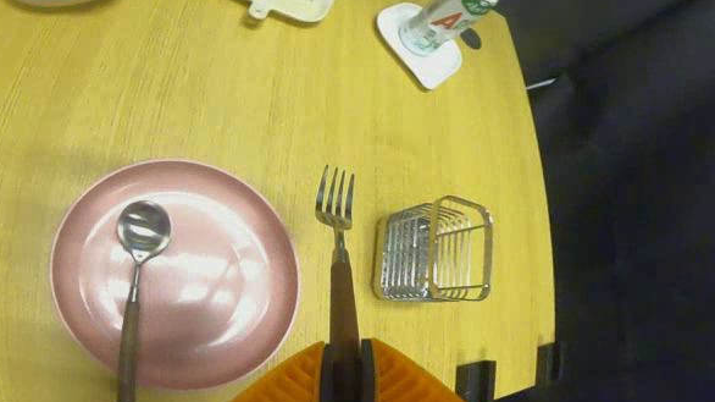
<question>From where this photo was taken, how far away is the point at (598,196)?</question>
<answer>It's 77.6 cm away.</answer>
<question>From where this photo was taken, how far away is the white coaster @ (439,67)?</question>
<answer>It's 54.9 cm away.</answer>
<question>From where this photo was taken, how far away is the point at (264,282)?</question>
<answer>It's 33.0 cm away.</answer>
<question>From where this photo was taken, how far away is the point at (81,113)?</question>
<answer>It's 27.8 cm away.</answer>
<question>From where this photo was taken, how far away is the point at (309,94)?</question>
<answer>It's 42.1 cm away.</answer>
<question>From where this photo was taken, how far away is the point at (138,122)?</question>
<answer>It's 30.9 cm away.</answer>
